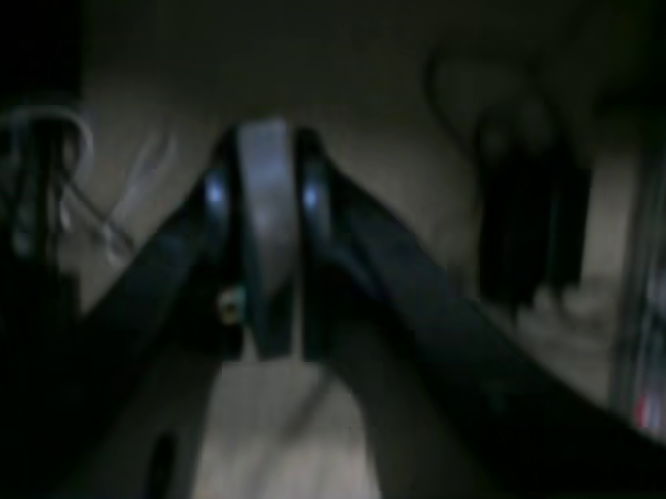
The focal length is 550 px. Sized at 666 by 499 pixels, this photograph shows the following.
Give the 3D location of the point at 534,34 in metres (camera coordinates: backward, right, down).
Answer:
(-0.449, 0.162, -0.175)

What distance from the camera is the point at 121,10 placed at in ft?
1.346

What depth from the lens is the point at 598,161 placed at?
49.7 centimetres

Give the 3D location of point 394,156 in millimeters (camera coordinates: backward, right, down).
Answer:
(-469, 51, -80)

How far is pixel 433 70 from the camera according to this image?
0.447 meters

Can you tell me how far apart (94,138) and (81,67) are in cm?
5.8

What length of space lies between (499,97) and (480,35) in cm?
5.3

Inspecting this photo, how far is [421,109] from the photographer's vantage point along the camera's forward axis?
45.7cm

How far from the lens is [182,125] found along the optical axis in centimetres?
45.1

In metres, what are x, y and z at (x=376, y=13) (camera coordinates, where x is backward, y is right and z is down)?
(-0.431, 0.034, -0.188)

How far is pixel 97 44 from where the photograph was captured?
417mm

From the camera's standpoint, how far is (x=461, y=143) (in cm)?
47.2

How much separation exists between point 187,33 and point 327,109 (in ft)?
0.420

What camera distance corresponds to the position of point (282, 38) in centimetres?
43.2

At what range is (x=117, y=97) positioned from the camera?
0.434 meters

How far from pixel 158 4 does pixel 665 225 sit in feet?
1.567

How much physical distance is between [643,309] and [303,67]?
0.385 metres

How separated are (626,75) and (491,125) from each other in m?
0.117
